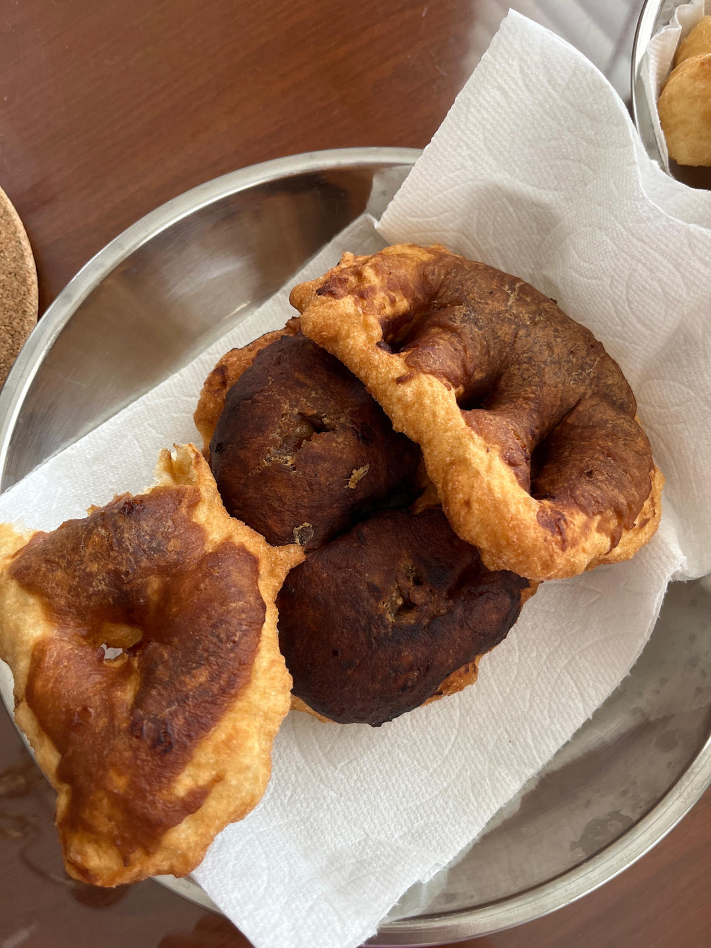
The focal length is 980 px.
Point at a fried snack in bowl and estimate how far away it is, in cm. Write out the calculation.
Location: (359, 541)
Opposite edges: (253, 345), (435, 698)
Apparent span = √((435 − 253)² + (698 − 345)²) = 397 px
Actual span ≈ 13.0 cm
Distance from the camera = focal length × actual span / apparent span = 980 × 13.0 / 397 = 32.1 cm
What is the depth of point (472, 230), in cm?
37.4
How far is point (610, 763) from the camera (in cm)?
38.9
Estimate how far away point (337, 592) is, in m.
0.316
